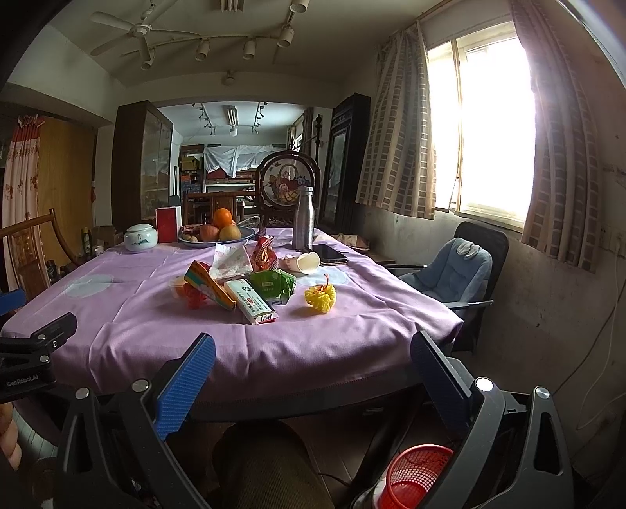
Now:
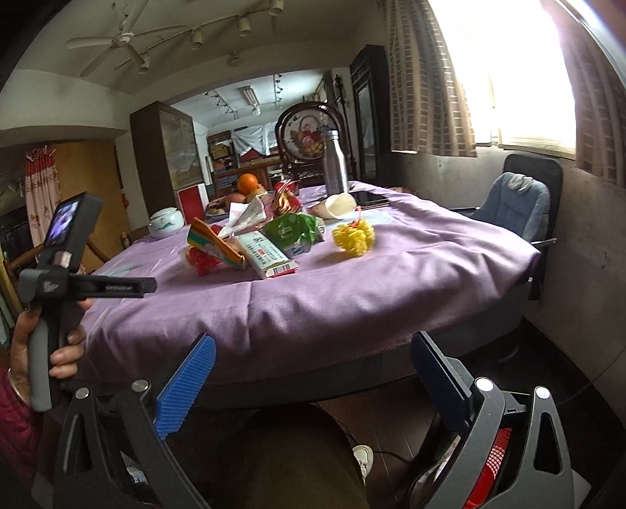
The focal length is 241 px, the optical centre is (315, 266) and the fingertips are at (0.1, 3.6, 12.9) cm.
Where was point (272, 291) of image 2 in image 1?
[264, 337]
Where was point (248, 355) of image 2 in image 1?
[246, 381]
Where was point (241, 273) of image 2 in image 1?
[228, 313]
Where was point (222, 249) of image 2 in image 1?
[217, 292]
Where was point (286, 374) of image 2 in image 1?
[271, 396]
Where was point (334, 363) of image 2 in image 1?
[305, 390]
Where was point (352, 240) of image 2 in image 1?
[320, 302]
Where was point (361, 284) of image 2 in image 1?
[328, 338]
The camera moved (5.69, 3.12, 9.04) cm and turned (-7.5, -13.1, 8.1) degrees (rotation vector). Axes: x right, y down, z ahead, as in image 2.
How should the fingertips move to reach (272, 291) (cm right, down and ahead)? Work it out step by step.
Same point in image 1: (264, 337)
Lens distortion: small
Corrected for the turn = (264, 337) rotated by (7.5, 13.1, -8.1) degrees = (328, 305)
Parallax in x = 328 - 272 = 56 px
Pixels from centre = 328 - 315 = 13 px
Depth = (focal length * move right - pixels from centre * move ahead) / parallax = (241 * 5.69 - 13 * 9.04) / 56 = (1371.29 - 117.52) / 56 = 1253.77 / 56 = 22.4 cm
Right of the camera = (x - centre x) * depth / focal length = (272 - 315) * 22.4 / 241 = -4.0 cm
Down from the camera = (y - centre y) * depth / focal length = (291 - 266) * 22.4 / 241 = 2.3 cm
Offset = (right, down, depth) - fingertips = (-4.0, 2.3, 22.4) - (0.1, 3.6, 12.9) = (-4.1, -1.3, 9.5) cm
If I closed now, would that point be between the fingertips? no
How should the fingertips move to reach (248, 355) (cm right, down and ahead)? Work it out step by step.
Same point in image 1: (246, 381)
Lens distortion: large, but it has little effect on this depth
Corrected for the turn = (246, 381) rotated by (7.5, 13.1, -8.1) degrees = (318, 346)
Parallax in x = 318 - 248 = 70 px
Pixels from centre = 318 - 315 = 3 px
Depth = (focal length * move right - pixels from centre * move ahead) / parallax = (241 * 5.69 - 3 * 9.04) / 70 = (1371.29 - 27.12) / 70 = 1344.17 / 70 = 19.2 cm
Right of the camera ~ -5.7 cm
Down from the camera ~ 7.7 cm
Offset = (right, down, depth) - fingertips = (-5.7, 7.7, 19.2) - (0.1, 3.6, 12.9) = (-5.8, 4.1, 6.3) cm
If I closed now, would that point be between the fingertips? no
